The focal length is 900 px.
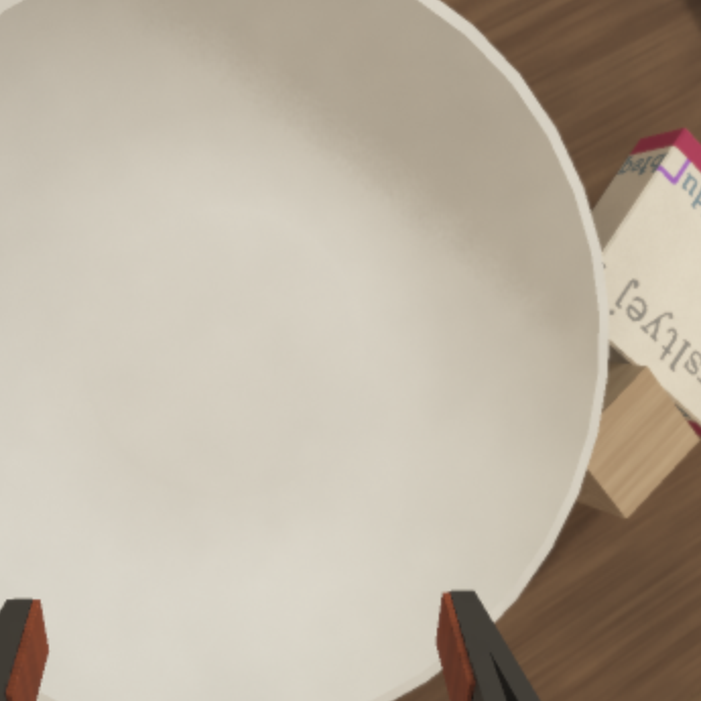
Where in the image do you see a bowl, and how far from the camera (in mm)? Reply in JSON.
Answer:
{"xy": [214, 332], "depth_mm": 239}

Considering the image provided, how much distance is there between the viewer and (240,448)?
0.799 ft

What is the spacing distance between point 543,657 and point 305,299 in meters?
0.14

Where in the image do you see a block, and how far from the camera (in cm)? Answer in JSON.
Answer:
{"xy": [632, 441], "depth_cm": 26.1}

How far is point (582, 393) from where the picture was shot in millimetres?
245

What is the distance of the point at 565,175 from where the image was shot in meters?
0.23

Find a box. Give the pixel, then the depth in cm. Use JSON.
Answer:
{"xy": [695, 277], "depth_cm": 27.5}

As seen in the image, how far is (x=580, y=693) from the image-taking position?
0.968ft

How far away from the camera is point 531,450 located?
0.820 ft

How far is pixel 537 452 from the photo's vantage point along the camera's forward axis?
24.9cm

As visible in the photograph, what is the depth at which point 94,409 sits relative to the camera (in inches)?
9.00

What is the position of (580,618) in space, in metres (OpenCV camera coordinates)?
(0.075, 0.088, 0.293)

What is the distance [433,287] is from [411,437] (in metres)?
0.04

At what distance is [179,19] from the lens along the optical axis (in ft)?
0.70

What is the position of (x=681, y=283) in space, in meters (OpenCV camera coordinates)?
(0.096, -0.019, 0.273)
